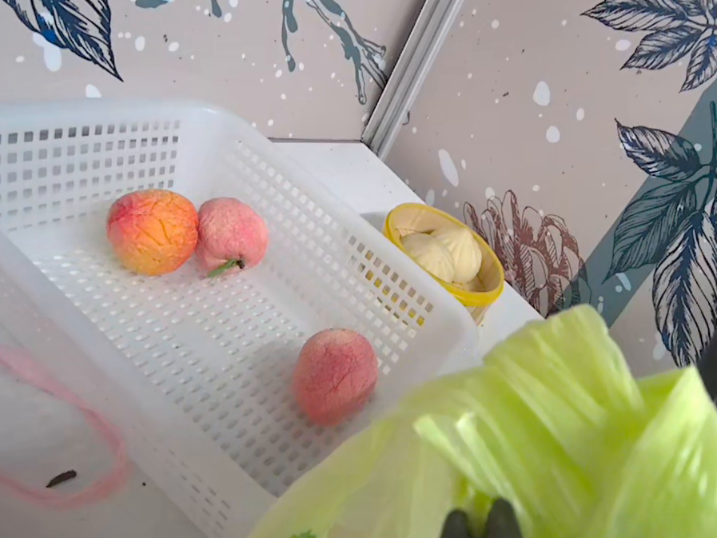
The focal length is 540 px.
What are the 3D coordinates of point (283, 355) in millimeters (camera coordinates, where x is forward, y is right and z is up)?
(500, -60, -68)

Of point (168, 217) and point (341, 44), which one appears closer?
point (168, 217)

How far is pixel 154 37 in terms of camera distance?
2.161ft

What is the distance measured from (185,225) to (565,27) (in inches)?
23.21

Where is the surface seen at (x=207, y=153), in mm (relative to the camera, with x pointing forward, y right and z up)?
(568, -142, 109)

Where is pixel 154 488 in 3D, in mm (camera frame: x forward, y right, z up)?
(384, -122, -127)

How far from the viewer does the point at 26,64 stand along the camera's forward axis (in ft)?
1.951

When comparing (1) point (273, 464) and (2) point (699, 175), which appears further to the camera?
(2) point (699, 175)

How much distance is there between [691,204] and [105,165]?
67.9 cm

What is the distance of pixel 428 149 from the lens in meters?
0.939

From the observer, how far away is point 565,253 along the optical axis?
798mm

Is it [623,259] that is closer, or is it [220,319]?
[220,319]

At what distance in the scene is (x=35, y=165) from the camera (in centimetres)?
45.5

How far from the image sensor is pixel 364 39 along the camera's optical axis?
34.16 inches

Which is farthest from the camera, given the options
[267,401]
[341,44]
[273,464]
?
[341,44]

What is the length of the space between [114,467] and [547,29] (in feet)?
2.374

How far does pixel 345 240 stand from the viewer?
522mm

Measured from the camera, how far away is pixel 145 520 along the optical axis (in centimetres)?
36.8

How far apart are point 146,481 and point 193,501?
48 millimetres

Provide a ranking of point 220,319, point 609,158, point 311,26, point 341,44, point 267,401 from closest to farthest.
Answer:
point 267,401 < point 220,319 < point 609,158 < point 311,26 < point 341,44

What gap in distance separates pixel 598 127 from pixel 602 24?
0.450 ft

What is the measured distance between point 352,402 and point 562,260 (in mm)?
499

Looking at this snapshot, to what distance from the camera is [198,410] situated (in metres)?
0.431
